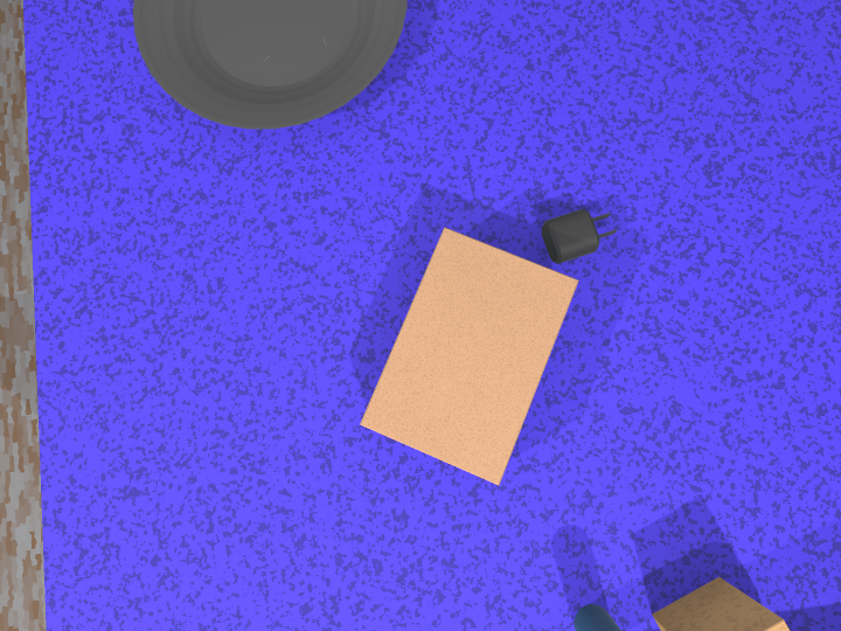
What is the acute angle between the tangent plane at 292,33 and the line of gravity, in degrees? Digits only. 90
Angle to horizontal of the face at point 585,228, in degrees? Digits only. 1
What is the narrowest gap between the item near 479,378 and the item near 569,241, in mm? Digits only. 19
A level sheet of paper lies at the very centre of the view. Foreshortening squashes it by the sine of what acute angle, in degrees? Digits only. 81
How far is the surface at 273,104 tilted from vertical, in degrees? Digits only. 66
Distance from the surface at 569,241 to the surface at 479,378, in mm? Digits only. 116
